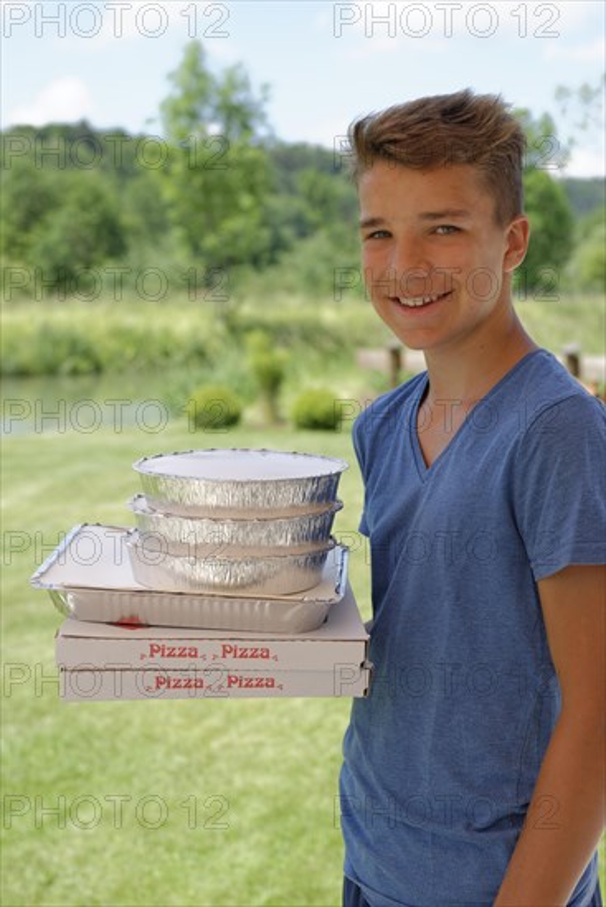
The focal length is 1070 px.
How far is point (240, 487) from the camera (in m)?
0.966
